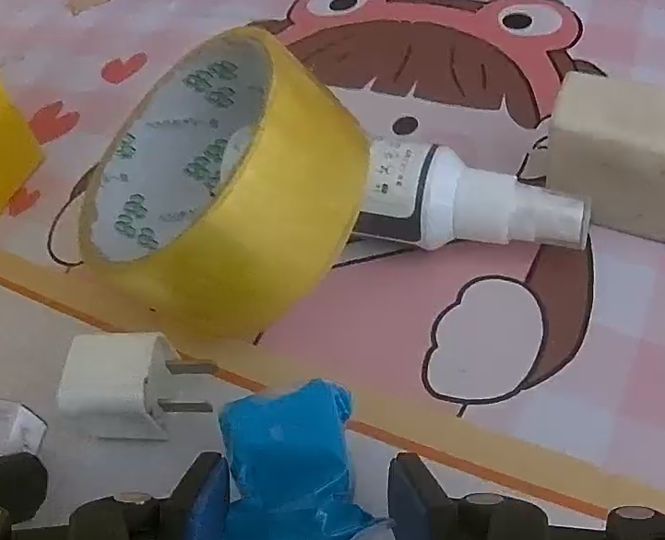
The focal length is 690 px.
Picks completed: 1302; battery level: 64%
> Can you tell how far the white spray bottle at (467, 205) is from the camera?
approximately 20 cm
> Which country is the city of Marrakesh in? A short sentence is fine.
Marrakesh is in Morocco.
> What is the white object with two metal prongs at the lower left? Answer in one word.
Plug
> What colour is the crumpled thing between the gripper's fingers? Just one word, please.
Blue
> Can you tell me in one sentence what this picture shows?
A roll of tape, a bottle, a plug adapter, a pale block and a crumpled packet lie on and around a cartoon-printed mat, with gripper parts along the bottom edge.
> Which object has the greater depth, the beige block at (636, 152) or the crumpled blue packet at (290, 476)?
the beige block
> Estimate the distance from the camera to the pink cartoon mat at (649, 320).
approximately 19 cm
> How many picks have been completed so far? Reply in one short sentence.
1302 picks have been completed so far.
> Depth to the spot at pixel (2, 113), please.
approximately 26 cm
